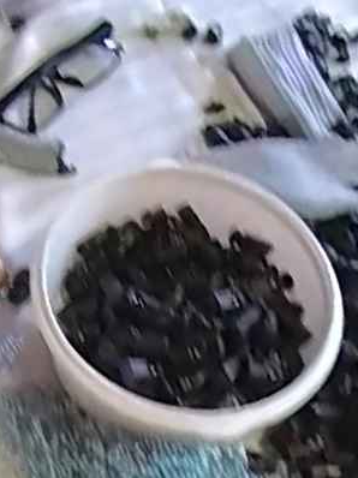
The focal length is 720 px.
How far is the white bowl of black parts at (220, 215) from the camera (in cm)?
41.5
